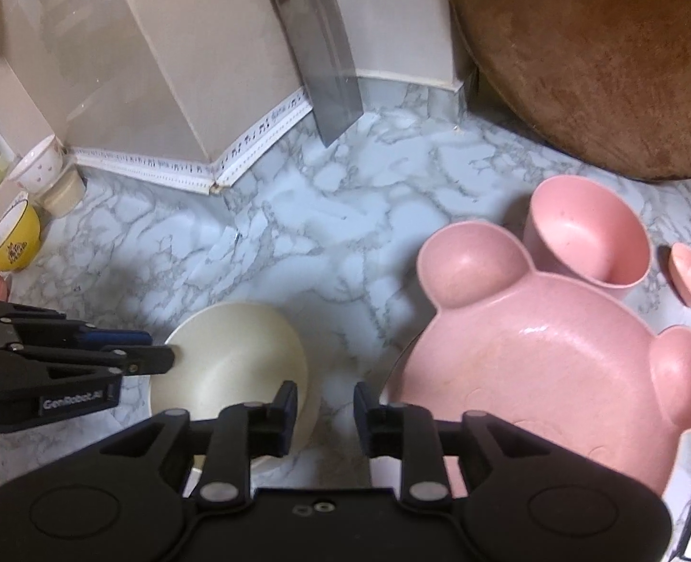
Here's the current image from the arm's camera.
Camera distance of pixel 556,91 (mm)? Number only. Answer: 288
From the camera's point of view, is pixel 590,355 more than 130 mm away? True or false? Answer: true
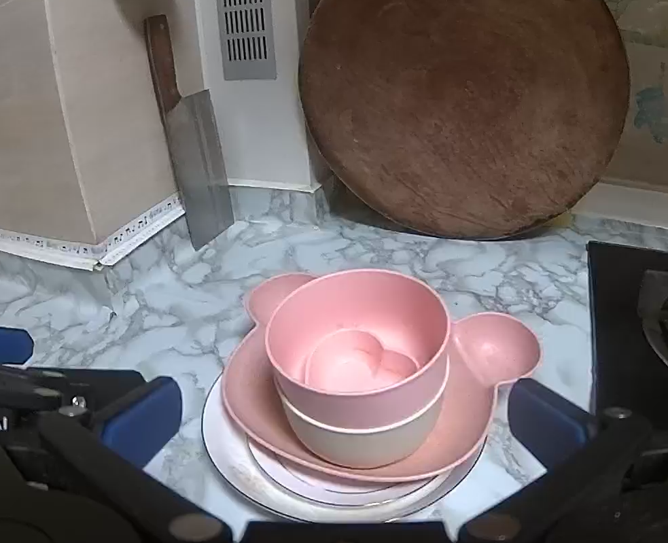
Camera distance of pixel 381,115 (mm)? Number only. Answer: 564
From the camera's point of view, is pixel 510,244 more than 1400 mm away? True or false? Answer: false
